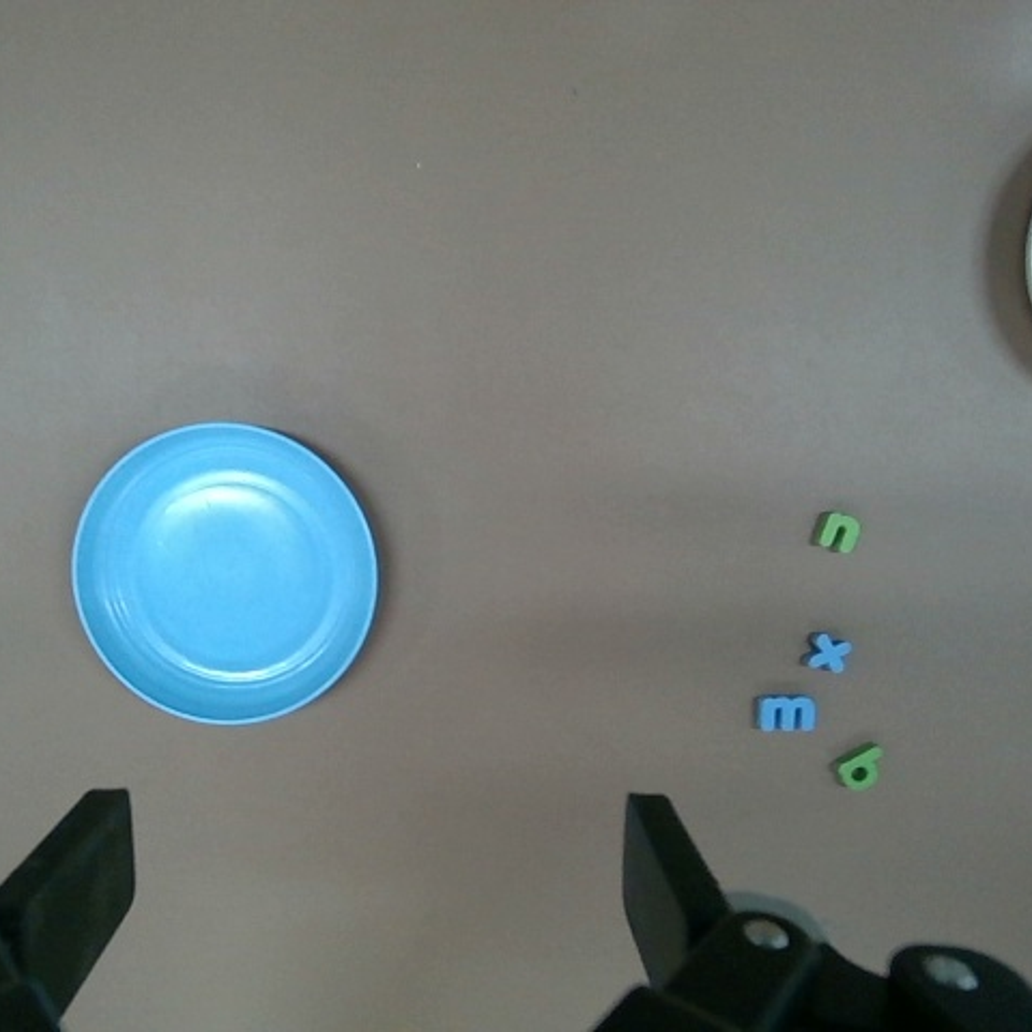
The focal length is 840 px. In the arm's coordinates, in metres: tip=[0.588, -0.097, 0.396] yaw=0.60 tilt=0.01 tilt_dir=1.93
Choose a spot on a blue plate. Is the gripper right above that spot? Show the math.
Blue plate: pixel (224, 553)
Spot straight below the gripper: (415, 569)
Gap right in the image ≈ -0.128 m
Gap up in the image ≈ 0.015 m
Image right, in the arm's axes = (cos(yaw), sin(yaw)) = (cos(0.60), sin(0.60)) = (0.825, 0.565)
Image up, in the arm's axes = (-sin(yaw), cos(yaw)) = (-0.565, 0.825)
Move = gap right × image right + gap up × image up = -0.128 × (0.825, 0.565) + 0.015 × (-0.565, 0.825) = (-0.114, -0.060) m
Goal = tip + move = (0.588, -0.097) + (-0.114, -0.060) = (0.474, -0.157) m
Length of the move = √((-0.114)² + (-0.060)²) = 0.129 m
Lined up (within 0.02 m)? 0.129 ≥ 0.02, so no
